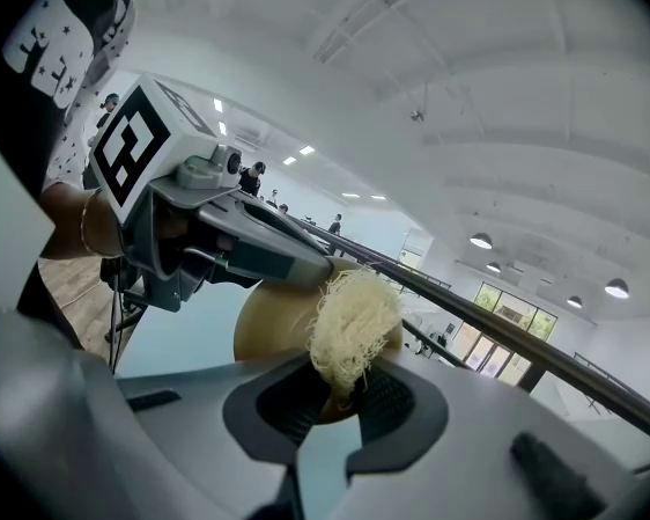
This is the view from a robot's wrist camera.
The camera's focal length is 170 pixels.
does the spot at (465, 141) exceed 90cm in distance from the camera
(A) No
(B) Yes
B
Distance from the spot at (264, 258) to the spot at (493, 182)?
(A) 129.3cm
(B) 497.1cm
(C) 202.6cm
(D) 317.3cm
B
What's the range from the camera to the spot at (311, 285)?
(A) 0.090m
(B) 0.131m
B
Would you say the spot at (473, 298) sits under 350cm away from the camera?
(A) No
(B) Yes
A
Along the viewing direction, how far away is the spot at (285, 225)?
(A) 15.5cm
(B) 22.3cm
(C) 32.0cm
A
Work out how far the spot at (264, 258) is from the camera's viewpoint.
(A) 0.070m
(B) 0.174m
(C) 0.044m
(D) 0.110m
D
